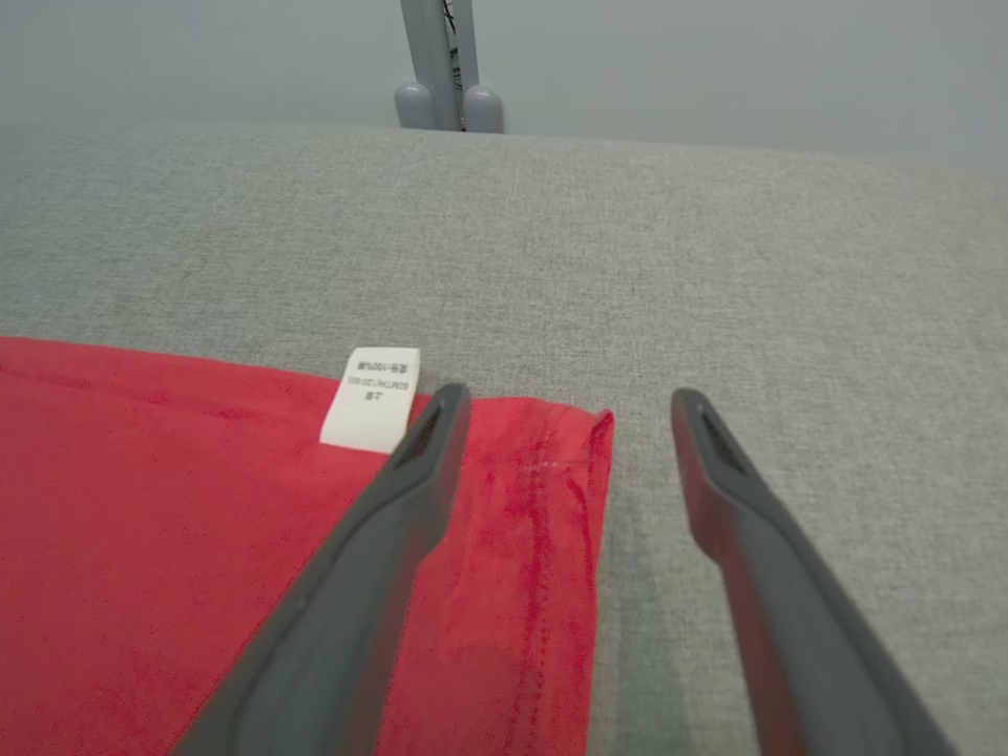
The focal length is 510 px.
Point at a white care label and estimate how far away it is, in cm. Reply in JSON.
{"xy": [372, 400], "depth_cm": 15.0}
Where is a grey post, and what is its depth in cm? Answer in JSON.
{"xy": [439, 63], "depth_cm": 50.0}
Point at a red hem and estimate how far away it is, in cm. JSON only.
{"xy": [547, 495], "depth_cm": 14.0}
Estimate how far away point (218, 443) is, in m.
0.145
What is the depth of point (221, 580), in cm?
12.5
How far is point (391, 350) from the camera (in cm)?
15.9
